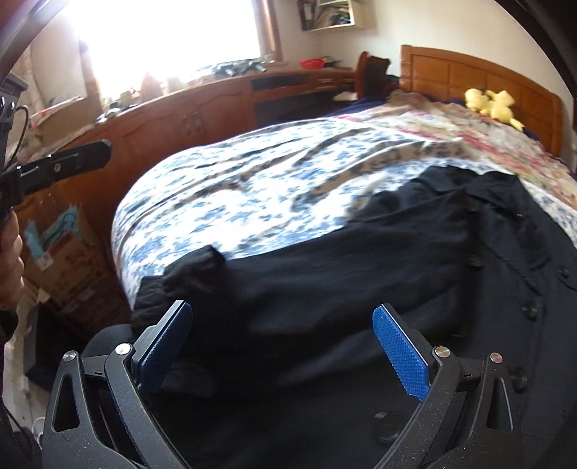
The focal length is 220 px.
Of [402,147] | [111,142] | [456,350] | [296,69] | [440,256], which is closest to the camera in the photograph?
[456,350]

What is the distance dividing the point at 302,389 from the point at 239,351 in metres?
0.047

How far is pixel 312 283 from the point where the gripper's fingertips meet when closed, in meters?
0.037

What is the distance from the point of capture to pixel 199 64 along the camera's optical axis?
3.725ft

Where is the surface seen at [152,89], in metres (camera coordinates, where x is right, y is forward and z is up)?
(-0.711, 0.848, 0.817)

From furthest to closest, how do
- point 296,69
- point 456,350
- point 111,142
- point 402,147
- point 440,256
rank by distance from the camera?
point 296,69
point 111,142
point 402,147
point 440,256
point 456,350

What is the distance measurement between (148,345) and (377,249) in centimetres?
18.0

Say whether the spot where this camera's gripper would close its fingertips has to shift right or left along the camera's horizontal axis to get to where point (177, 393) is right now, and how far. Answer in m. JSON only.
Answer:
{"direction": "left", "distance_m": 0.073}

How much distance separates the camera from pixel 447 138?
1.883ft

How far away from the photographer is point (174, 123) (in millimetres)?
839

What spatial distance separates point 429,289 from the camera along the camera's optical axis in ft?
0.499

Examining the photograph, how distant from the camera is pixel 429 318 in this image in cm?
13.8

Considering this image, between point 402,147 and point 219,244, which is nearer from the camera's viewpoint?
point 219,244

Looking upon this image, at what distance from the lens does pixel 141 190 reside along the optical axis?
1.449 feet

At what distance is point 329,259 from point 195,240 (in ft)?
0.540

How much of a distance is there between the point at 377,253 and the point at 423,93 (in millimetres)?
1804

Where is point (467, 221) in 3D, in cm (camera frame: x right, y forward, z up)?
(25.3, 22.4, 2.5)

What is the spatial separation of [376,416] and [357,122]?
846 mm

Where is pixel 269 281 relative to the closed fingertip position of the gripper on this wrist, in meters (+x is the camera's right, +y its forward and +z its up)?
(-0.011, 0.027, 0.007)

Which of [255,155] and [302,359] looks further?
[255,155]

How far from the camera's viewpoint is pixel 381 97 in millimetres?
1090

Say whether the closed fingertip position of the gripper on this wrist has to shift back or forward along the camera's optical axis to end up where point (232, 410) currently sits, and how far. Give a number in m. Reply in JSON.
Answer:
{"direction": "back", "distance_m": 0.022}

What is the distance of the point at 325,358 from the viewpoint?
0.415 ft

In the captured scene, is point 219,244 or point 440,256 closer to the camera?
point 440,256

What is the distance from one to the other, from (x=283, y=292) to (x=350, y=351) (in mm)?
62

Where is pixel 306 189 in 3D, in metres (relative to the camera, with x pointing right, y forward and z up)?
(0.037, 0.338, 0.077)

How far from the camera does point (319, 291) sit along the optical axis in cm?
15.5
